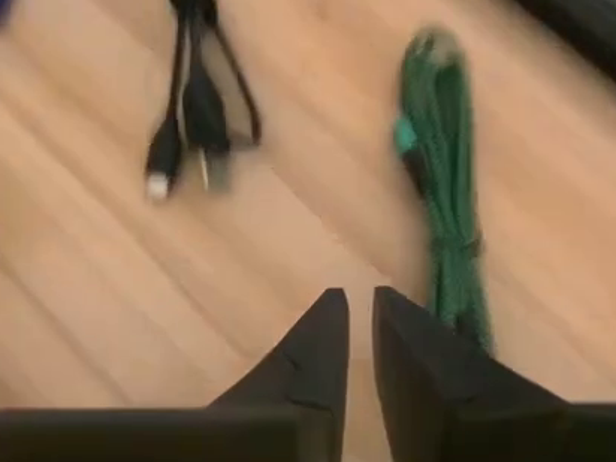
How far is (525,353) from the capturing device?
0.572 feet

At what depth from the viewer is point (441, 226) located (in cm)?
17.5

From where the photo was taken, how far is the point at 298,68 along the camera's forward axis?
19.9 centimetres

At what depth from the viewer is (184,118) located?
180mm

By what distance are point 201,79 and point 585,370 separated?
0.178 meters

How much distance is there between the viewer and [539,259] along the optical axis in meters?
0.184

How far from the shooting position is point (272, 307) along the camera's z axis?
0.569 feet

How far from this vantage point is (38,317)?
0.549 feet

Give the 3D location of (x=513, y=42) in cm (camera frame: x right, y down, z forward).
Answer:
(9.1, -8.3, 20.9)

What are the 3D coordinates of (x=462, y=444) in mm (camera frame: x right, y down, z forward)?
(20, 27, 61)

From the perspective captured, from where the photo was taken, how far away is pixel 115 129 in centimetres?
18.6

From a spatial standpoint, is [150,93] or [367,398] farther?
[150,93]

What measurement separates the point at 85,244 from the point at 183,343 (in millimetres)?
50

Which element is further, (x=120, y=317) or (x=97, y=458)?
(x=120, y=317)

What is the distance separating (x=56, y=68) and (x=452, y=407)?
0.195m

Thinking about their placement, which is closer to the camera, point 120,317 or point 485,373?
point 485,373

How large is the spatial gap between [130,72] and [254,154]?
0.198 feet
